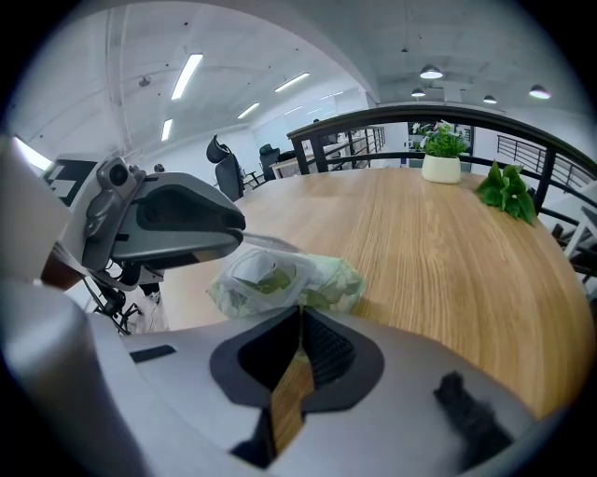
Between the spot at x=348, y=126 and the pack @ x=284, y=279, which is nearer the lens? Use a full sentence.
From the camera's viewpoint, the closer of the pack @ x=284, y=279 and the spot at x=348, y=126 is the pack @ x=284, y=279.
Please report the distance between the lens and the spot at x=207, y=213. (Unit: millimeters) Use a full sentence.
The estimated depth of the spot at x=207, y=213 from the camera is 111 mm.
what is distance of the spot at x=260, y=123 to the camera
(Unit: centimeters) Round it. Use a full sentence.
The camera sees the spot at x=260, y=123 at a depth of 478 cm.
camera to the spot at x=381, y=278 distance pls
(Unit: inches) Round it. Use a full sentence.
The z-distance from the camera to the spot at x=381, y=278 is 7 in.
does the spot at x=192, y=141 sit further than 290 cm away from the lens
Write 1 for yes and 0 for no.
1
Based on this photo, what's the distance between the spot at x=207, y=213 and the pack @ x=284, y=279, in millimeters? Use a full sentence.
A straight line from the spot at x=207, y=213 to the pack @ x=284, y=279 would be 91 mm long.
